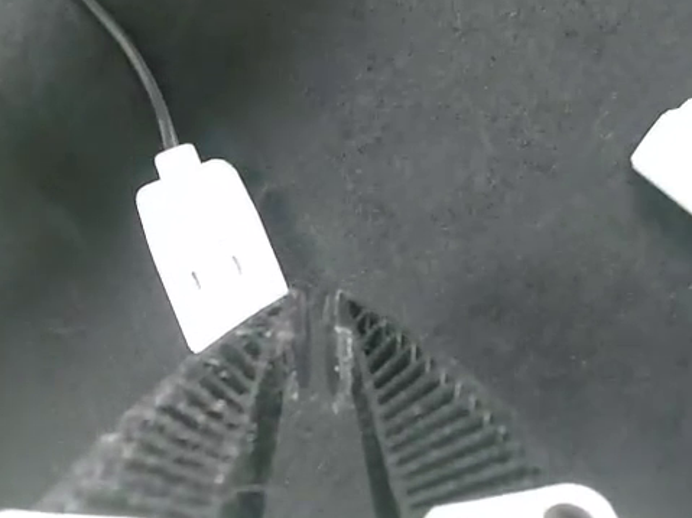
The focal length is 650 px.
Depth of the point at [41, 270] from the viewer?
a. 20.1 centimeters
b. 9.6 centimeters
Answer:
a.
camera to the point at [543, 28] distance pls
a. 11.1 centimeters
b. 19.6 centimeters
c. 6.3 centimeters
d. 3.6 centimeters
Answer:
b.
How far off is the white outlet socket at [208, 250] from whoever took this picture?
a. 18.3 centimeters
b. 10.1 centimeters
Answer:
a.
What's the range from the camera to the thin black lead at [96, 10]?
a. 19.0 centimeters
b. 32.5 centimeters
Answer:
a.
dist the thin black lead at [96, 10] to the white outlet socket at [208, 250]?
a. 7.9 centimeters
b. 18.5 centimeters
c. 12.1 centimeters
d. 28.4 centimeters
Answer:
a.
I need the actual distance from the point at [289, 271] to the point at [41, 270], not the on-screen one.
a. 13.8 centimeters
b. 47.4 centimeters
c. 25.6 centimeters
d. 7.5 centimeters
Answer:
d.
